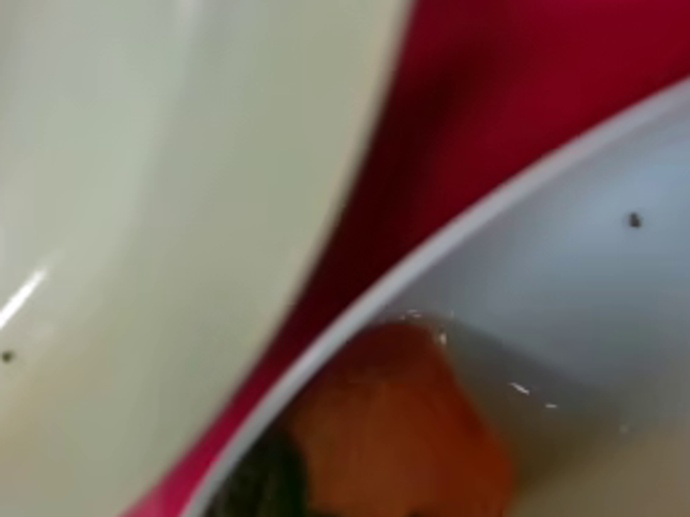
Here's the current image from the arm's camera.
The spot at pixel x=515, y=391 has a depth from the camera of 9.5 centimetres.
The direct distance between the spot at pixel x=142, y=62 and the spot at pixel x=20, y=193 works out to 2.0 centimetres.
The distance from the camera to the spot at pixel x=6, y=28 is 7.5 centimetres.
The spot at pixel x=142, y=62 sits 7.6 centimetres from the camera.
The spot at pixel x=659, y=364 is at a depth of 9.4 centimetres.
